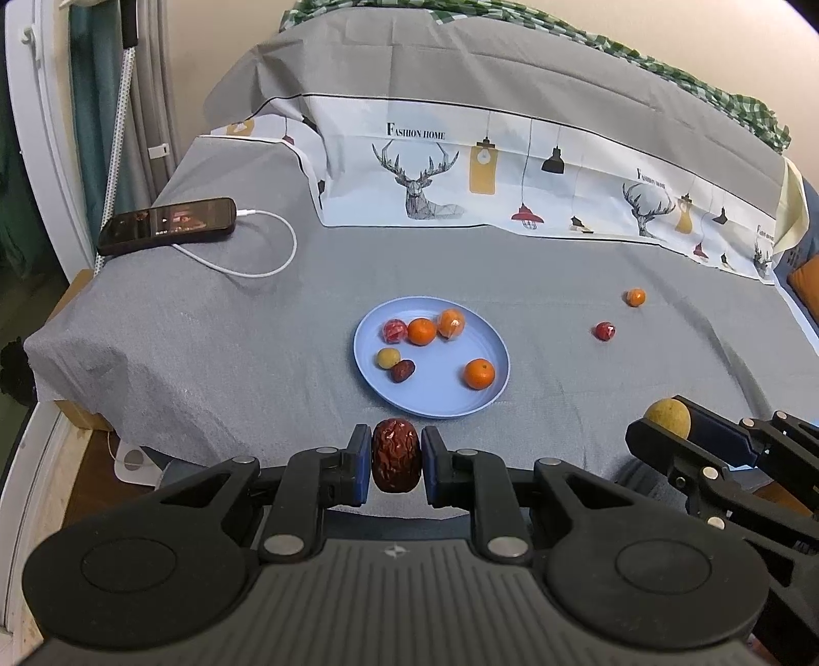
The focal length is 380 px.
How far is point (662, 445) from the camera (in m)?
0.127
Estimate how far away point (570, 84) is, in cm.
63.6
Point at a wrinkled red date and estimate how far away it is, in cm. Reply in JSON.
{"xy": [395, 461], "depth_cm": 12.7}
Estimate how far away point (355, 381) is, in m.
0.436
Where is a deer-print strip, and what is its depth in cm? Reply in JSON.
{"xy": [425, 174], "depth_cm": 75.7}
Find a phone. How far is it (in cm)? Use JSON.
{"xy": [167, 226], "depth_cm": 33.7}
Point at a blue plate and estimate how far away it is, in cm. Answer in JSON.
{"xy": [440, 397], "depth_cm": 44.4}
